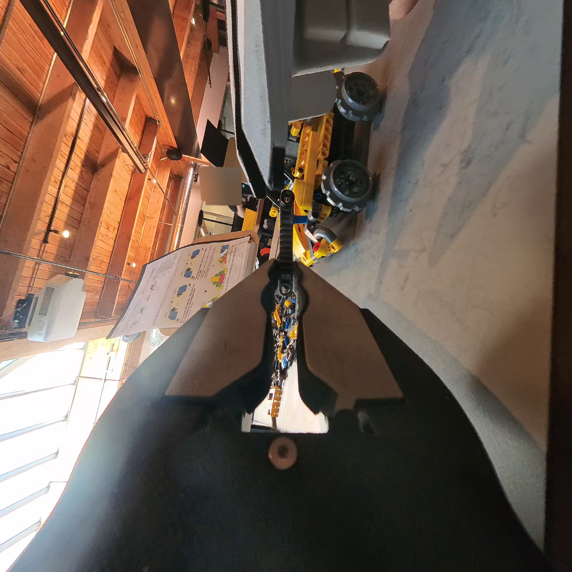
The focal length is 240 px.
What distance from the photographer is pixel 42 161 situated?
2.87m

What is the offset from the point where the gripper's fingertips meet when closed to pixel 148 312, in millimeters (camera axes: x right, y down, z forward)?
(-382, 90, 515)

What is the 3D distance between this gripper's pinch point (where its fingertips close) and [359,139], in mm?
160

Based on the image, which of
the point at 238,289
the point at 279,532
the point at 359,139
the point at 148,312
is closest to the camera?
the point at 279,532

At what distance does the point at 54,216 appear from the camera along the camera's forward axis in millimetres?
3371

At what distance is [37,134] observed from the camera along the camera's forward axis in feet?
9.45

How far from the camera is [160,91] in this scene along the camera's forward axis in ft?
15.52

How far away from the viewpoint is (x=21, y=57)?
2591 millimetres

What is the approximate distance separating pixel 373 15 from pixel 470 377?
0.444ft

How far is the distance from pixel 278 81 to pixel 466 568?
12.7 cm

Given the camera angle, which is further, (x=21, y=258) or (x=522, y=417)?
(x=21, y=258)

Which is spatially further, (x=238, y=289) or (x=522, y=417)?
(x=238, y=289)

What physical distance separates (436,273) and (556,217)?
42 mm

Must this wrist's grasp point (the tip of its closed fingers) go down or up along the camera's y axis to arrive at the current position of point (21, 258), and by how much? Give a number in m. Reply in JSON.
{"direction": "up", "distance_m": 0.298}

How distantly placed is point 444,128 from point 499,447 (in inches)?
5.35

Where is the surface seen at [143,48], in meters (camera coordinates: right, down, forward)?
(-2.343, -3.910, 3.944)

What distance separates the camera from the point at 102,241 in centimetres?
467.9

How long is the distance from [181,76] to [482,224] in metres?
6.13

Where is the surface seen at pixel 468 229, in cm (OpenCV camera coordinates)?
(7.3, -2.2, 9.5)

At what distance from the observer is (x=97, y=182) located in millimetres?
4114

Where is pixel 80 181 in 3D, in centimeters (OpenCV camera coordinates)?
(-326.6, -165.5, 381.6)

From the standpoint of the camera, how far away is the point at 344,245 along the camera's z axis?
21.2cm

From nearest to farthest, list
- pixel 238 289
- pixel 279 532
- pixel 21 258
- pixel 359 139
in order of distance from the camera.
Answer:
1. pixel 279 532
2. pixel 238 289
3. pixel 359 139
4. pixel 21 258

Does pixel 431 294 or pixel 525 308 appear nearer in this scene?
pixel 525 308

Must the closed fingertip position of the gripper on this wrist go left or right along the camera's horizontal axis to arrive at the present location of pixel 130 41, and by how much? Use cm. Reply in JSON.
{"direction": "left", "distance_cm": 248.5}

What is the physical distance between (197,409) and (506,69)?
161 mm

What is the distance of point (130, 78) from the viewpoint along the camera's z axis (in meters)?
4.32
